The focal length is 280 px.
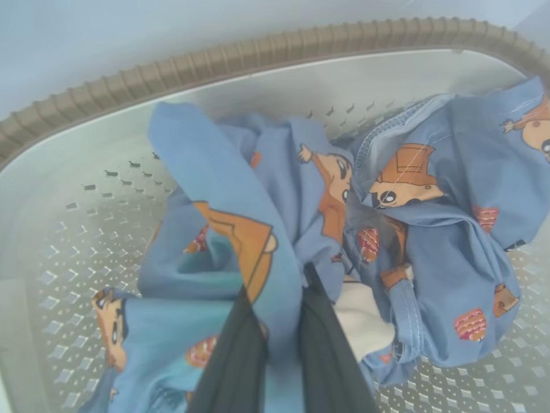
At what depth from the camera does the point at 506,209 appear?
5.85 inches

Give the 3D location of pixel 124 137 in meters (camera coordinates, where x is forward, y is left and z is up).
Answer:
(0.137, 0.071, 0.032)

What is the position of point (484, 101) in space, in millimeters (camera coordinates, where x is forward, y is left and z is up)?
(145, -112, 57)

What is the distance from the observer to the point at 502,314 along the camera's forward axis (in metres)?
0.163

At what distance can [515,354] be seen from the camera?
0.179 meters

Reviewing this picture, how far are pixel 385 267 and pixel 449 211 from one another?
0.164ft

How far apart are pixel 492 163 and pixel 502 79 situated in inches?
1.75

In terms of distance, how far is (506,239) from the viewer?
6.20 inches

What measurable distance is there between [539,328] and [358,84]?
19.9cm

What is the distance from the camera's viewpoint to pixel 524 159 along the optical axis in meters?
0.142

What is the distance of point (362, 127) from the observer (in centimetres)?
17.6

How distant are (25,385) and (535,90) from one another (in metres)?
0.275

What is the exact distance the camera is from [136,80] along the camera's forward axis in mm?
119

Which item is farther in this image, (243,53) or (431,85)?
(431,85)

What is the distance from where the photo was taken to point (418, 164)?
6.71 inches

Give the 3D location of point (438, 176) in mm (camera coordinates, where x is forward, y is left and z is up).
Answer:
(169, -101, 19)

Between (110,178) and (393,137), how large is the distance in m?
0.164

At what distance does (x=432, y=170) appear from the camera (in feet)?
0.556

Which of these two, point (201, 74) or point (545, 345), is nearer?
point (201, 74)

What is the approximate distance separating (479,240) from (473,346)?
64mm
